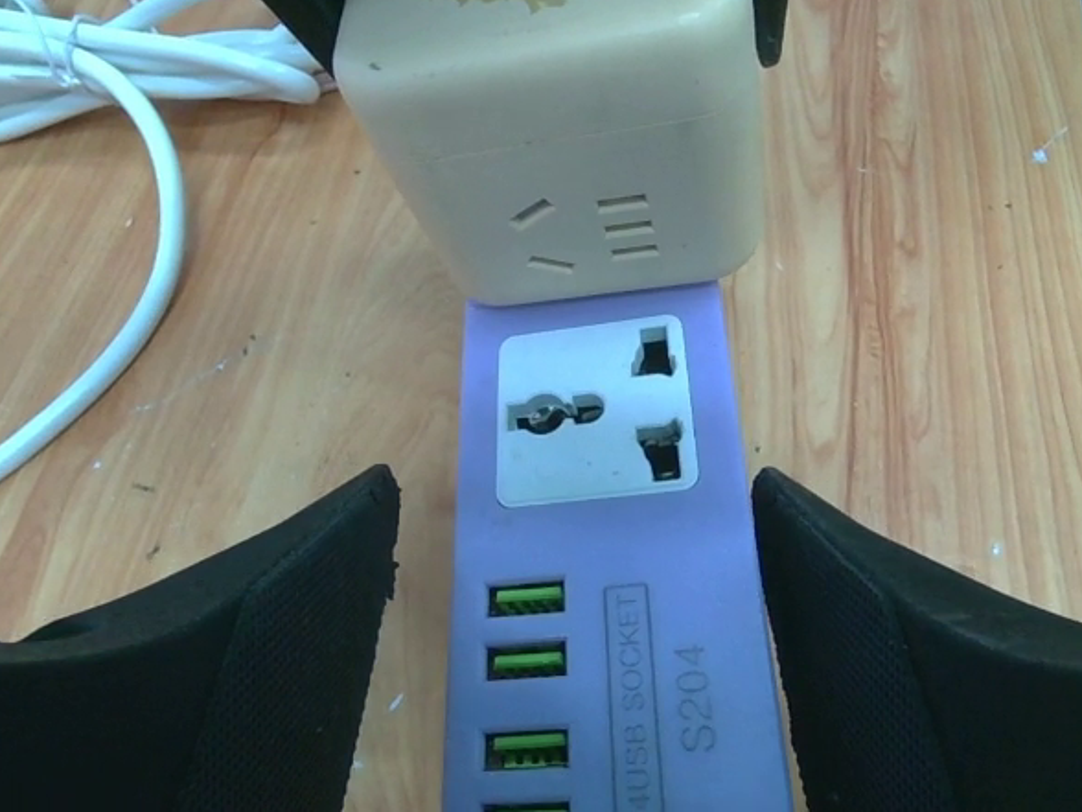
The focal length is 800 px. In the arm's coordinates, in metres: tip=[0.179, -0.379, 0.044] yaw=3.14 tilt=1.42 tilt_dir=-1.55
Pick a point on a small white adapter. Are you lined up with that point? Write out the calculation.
Small white adapter: at (547, 70)
Spot straight below the gripper: (571, 477)
Error right in the image ≈ 0.011 m (measured in the arm's xy plane; from this camera angle, the point appears left of the landing spot)
Error up in the image ≈ 0.023 m
Image right, in the arm's axes = (cos(yaw), sin(yaw)) = (cos(3.14), sin(3.14)) = (-1.000, 0.002)
Image up, in the arm's axes = (-sin(yaw), cos(yaw)) = (-0.002, -1.000)
Move = error right × image right + error up × image up = 0.011 × (-1.000, 0.002) + 0.023 × (-0.002, -1.000) = (-0.011, -0.023) m
New position = tip + move = (0.179, -0.379) + (-0.011, -0.023) = (0.168, -0.402) m
Length of the move = √((-0.011)² + (-0.023)²) = 0.025 m
Lined up (within 0.02 m)? 0.025 ≥ 0.02, so no
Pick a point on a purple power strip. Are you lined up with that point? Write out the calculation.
Purple power strip: at (661, 702)
Spot straight below the gripper: (571, 477)
Error right in the image ≈ 0.017 m
Error up in the image ≈ -0.042 m
Image right, in the arm's axes = (cos(yaw), sin(yaw)) = (cos(3.14), sin(3.14)) = (-1.000, 0.002)
Image up, in the arm's axes = (-sin(yaw), cos(yaw)) = (-0.002, -1.000)
Move = error right × image right + error up × image up = 0.017 × (-1.000, 0.002) + (-0.042) × (-0.002, -1.000) = (-0.017, 0.042) m
New position = tip + move = (0.179, -0.379) + (-0.017, 0.042) = (0.162, -0.337) m
Length of the move = √((-0.017)² + 0.042²) = 0.045 m
Lined up (within 0.02 m)? 0.045 ≥ 0.02, so no
